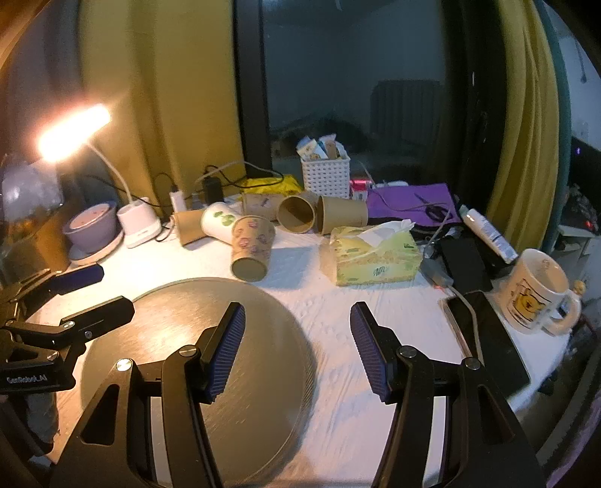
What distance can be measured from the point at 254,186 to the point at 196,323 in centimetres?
28.5

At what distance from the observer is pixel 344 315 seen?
27.2cm

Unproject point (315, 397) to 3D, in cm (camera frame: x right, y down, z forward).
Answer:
(1.7, 14.6, 18.7)

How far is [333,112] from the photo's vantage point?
574mm

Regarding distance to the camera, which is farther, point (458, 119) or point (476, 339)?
point (458, 119)

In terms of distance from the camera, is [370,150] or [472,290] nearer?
[472,290]

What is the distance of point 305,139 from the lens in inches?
18.85

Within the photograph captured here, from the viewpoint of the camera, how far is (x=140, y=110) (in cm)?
34.4

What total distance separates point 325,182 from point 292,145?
20.1 cm

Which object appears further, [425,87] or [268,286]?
[425,87]

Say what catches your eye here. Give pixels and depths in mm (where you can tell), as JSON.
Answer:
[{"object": "phone", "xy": [488, 338]}, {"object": "lit desk lamp", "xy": [138, 225], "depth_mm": 454}, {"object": "mug", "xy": [535, 291]}, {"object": "tissue pack", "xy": [373, 255], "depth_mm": 286}, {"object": "white basket", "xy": [325, 176], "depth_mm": 456}, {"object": "purple bowl", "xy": [89, 225]}]

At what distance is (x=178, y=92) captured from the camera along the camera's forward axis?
352 mm

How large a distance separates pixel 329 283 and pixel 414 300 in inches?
4.80

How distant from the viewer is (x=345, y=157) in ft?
1.497

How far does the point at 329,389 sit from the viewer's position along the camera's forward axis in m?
0.193

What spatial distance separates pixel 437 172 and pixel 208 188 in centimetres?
89.3

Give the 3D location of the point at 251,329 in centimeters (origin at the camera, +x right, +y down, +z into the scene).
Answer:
(-5.5, 10.0, 25.8)

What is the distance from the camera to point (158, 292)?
31.4 centimetres
